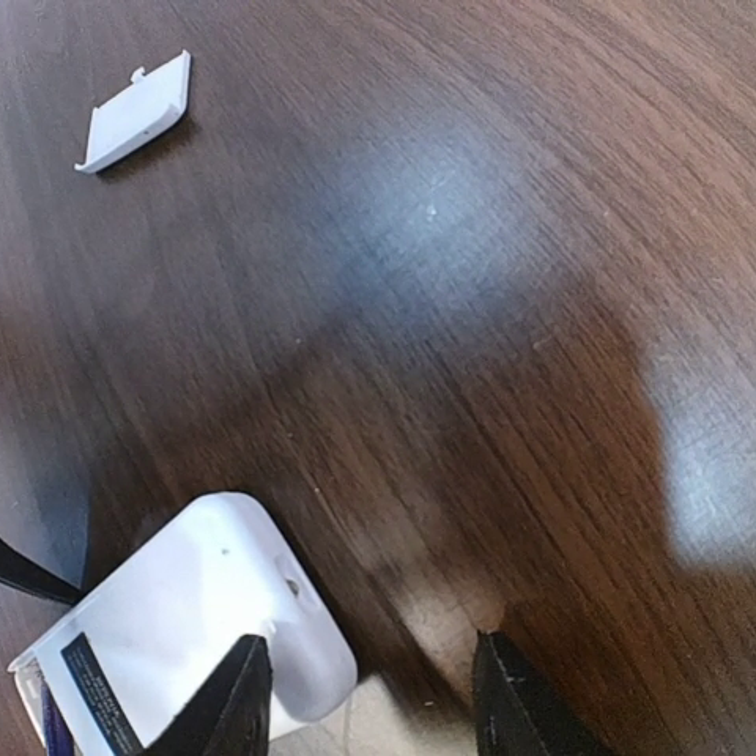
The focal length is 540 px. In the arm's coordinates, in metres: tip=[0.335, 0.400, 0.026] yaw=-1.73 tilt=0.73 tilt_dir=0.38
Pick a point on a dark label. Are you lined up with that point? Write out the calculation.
Dark label: at (77, 654)
Going straight down, the gripper lands at: (396, 643)
Gap right in the image ≈ -0.088 m
Gap up in the image ≈ -0.016 m
Image right, in the arm's axes = (cos(yaw), sin(yaw)) = (cos(-1.73), sin(-1.73)) = (-0.159, -0.987)
Image up, in the arm's axes = (-sin(yaw), cos(yaw)) = (0.987, -0.159)
Move = gap right × image right + gap up × image up = -0.088 × (-0.159, -0.987) + (-0.016) × (0.987, -0.159) = (-0.002, 0.089) m
New position = tip + move = (0.335, 0.400) + (-0.002, 0.089) = (0.333, 0.489) m
Distance to move = √((-0.002)² + 0.089²) = 0.089 m
Lined up (within 0.02 m)? 0.089 ≥ 0.02, so no
